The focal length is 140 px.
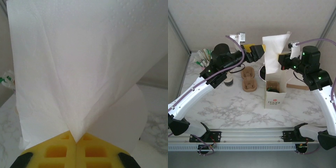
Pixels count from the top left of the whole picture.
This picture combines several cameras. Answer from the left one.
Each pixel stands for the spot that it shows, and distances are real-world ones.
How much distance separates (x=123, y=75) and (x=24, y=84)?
8.2cm

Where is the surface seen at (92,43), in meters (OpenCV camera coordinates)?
(0.005, -0.027, 0.093)

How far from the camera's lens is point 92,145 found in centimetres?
7.1

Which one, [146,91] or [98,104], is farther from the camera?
[146,91]

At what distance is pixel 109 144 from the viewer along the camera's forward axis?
2.85 inches

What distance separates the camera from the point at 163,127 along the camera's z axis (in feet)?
1.579

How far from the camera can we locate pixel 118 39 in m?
0.088

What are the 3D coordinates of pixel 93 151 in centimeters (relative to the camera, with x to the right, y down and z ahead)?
(0.5, 3.5, 7.2)

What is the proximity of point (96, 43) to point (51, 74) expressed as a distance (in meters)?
0.040

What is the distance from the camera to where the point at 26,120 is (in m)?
0.122

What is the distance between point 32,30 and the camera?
103 mm

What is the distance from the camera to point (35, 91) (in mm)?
113

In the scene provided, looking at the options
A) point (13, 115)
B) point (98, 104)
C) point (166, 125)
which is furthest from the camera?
point (13, 115)

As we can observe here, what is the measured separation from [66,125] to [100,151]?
1.42 inches

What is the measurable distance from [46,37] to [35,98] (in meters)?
0.050

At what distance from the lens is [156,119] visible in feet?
1.663

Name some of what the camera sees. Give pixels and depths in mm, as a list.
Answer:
- white paper napkin [75, 70]: 95 mm

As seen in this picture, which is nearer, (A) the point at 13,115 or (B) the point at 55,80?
(B) the point at 55,80
